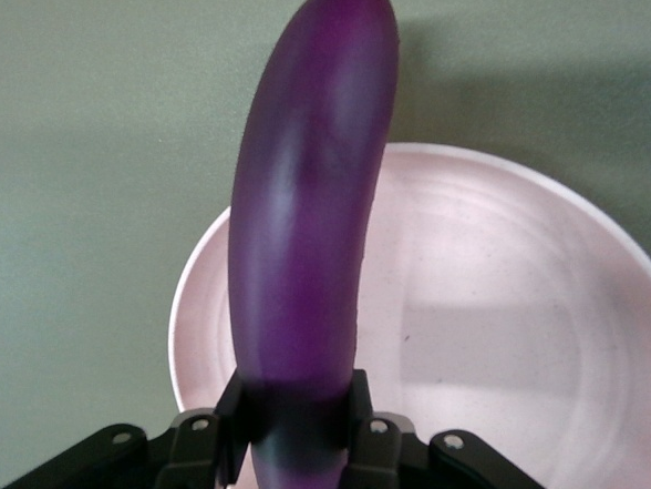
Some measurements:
Query: distance camera the plate at pixel [500, 309]
Roughly is fine. Answer in a sentence.
Result: Relative to the camera, the plate at pixel [500, 309] sits at a depth of 162 mm.
Query: how much deeper in the frame is pixel [539, 377] than the eggplant at pixel [307, 231]
Roughly is fine. Answer in a sentence.
Result: From the camera, pixel [539, 377] is more distant than the eggplant at pixel [307, 231] by 62 mm.
Query: What is the direct line distance between the eggplant at pixel [307, 231] and the plate at pixel [500, 309]? Roughly is fine. Answer in a sentence.
Result: The estimated distance from the plate at pixel [500, 309] to the eggplant at pixel [307, 231] is 97 mm.
Query: Can you tell me whether pixel [504, 339] or pixel [634, 322] is closer to the camera? Answer in a sentence.
Result: Of pixel [634, 322] and pixel [504, 339], the one nearer the lens is pixel [634, 322].
Query: Estimate the real-world distance between pixel [504, 339] and pixel [448, 27]. Roughly is fine. Answer in a sentence.
Result: The straight-line distance between pixel [504, 339] and pixel [448, 27] is 116 mm.
Query: Does pixel [359, 91] appear closer to the camera than pixel [445, 69] in this picture? Answer yes or no.
Result: Yes.
Query: What depth does the camera see pixel [12, 22] at? Roughly is fine. Answer in a sentence.
Result: From the look of it, pixel [12, 22] is 190 mm from the camera.
Query: What's the z-distance of pixel [448, 27] from the camera? Roughly is fine. Answer in a sentence.
Result: The range from the camera to pixel [448, 27] is 147 mm.
